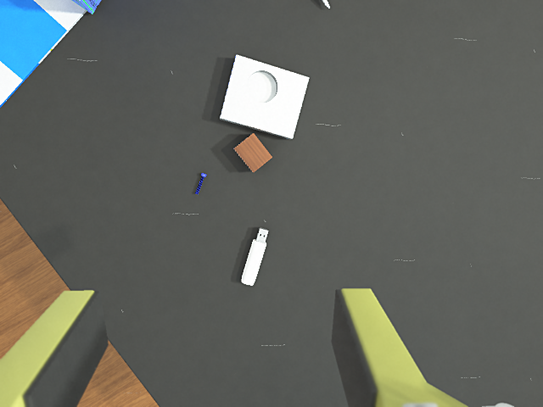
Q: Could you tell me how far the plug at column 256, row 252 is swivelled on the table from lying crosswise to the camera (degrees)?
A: 73
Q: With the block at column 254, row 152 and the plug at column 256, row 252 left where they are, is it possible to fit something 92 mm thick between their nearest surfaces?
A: no
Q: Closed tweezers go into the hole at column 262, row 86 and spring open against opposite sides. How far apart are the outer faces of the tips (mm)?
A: 27
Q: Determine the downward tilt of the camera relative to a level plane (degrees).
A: 79
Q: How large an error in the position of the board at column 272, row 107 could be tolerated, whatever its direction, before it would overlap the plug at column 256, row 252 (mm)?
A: 84
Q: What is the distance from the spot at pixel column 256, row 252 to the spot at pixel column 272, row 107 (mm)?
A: 128
